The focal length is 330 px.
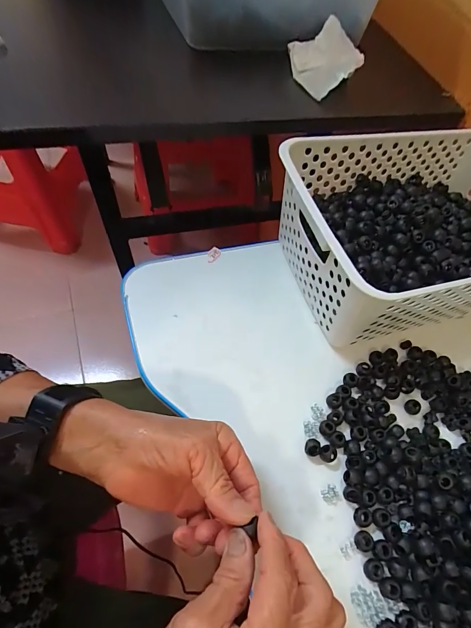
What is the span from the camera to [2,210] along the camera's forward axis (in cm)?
110.5

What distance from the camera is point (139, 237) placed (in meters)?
0.621

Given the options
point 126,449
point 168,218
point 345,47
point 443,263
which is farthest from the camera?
point 168,218

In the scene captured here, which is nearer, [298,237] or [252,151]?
[298,237]

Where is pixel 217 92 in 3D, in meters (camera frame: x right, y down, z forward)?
(-0.020, -0.325, 0.554)

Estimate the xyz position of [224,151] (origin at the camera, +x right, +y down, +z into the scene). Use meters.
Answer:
(-0.015, -0.340, 0.778)

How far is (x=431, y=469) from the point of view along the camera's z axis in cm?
27.4

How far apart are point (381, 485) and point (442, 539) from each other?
0.192 ft

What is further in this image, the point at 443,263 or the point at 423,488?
the point at 443,263

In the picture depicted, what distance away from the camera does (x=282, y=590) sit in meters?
0.149

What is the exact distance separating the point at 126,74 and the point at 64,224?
574 millimetres

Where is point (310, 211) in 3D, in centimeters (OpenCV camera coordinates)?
(6.9, -8.6, 30.0)

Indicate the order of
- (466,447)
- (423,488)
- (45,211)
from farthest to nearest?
1. (45,211)
2. (466,447)
3. (423,488)

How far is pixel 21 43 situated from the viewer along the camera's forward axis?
2.495ft

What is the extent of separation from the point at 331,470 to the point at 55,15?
0.849 m

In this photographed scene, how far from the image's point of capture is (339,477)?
0.275 metres

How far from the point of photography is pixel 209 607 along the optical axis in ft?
0.507

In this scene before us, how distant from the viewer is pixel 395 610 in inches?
8.48

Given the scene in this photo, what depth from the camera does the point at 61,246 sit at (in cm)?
114.8

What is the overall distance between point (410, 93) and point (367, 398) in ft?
1.215

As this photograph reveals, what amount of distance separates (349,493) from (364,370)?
124 mm

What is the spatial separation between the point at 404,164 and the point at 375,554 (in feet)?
1.373

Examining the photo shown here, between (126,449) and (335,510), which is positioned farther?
(335,510)
